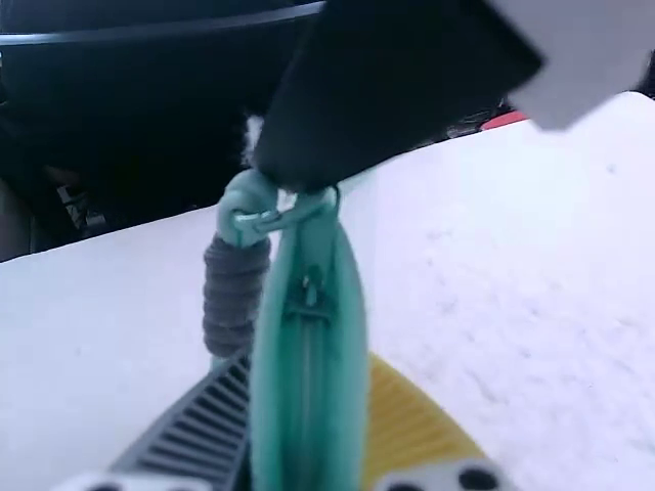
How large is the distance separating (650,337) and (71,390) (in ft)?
1.351

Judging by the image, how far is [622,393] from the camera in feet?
0.965

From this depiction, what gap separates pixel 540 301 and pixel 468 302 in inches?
2.20

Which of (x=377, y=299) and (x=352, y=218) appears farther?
(x=352, y=218)

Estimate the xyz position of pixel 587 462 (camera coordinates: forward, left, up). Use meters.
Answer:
(0.260, -0.146, -0.122)

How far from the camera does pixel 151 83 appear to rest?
0.540 m

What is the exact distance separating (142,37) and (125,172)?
241 mm

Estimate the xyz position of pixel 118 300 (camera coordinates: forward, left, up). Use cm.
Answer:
(40.3, 18.2, -4.7)

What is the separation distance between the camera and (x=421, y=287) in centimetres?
38.8

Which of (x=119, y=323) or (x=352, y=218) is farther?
(x=352, y=218)

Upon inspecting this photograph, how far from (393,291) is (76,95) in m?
0.446

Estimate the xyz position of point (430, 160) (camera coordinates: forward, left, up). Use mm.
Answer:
(573, -127, 106)

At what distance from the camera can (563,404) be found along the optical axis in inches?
11.47

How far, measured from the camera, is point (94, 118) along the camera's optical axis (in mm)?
587

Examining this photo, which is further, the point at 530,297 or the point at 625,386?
the point at 530,297

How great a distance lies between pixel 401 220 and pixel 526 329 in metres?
0.171

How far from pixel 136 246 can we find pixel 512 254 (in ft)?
1.185

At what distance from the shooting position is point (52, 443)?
29.4 cm

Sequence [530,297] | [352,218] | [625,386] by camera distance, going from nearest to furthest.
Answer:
1. [625,386]
2. [530,297]
3. [352,218]

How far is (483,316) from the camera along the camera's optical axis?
0.357 m

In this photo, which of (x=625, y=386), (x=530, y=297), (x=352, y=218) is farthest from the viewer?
(x=352, y=218)

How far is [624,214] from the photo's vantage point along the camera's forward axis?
0.454 meters

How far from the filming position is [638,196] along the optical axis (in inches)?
18.73
